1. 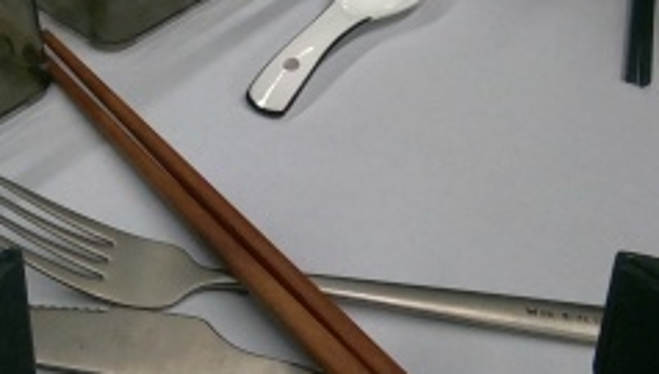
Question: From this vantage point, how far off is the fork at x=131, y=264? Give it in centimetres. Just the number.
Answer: 16.5

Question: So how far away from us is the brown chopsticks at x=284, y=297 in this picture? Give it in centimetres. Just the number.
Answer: 15.8

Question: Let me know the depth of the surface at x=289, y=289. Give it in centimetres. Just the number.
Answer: 16.2

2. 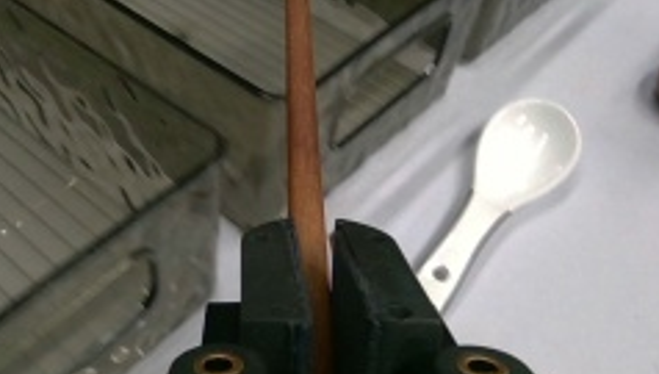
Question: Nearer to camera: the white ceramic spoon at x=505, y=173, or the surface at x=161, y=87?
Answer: surface at x=161, y=87

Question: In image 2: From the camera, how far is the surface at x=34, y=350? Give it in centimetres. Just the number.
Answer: 14.5

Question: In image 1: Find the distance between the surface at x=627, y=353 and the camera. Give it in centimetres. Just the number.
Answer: 8.2

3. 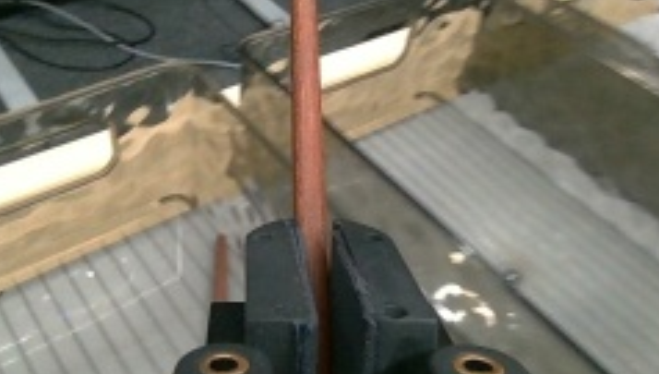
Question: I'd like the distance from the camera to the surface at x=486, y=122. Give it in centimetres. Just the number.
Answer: 37.2

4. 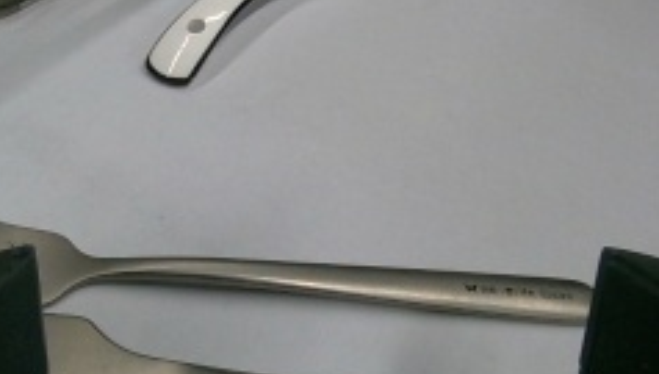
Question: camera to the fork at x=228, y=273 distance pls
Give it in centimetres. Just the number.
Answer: 14.4

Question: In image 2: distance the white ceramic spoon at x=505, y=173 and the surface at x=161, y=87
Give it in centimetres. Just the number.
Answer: 15.7

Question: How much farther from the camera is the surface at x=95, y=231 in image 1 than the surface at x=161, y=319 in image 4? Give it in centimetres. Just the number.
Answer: 3.5

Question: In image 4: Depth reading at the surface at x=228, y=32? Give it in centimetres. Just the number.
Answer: 21.8

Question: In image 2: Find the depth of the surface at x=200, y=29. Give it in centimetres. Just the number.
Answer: 34.2

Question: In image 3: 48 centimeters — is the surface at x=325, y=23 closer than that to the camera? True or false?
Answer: True

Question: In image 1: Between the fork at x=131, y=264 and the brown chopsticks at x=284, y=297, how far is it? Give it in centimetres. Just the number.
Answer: 4.5

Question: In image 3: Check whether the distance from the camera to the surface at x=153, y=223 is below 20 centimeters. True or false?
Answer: False

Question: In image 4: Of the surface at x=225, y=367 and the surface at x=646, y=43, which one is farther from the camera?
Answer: surface at x=646, y=43

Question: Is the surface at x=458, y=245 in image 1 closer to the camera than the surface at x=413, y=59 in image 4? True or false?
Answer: True

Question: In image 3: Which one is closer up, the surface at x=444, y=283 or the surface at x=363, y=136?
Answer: surface at x=444, y=283

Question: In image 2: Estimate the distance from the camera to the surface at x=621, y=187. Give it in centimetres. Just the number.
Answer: 30.6

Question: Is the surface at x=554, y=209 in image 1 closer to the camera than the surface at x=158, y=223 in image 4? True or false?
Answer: False

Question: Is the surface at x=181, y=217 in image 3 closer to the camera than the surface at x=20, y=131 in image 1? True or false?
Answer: False

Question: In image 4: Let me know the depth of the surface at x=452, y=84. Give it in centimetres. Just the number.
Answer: 22.4

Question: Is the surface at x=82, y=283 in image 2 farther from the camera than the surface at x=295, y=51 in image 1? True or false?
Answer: False

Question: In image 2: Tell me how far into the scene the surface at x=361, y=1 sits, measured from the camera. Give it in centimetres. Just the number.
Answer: 35.8

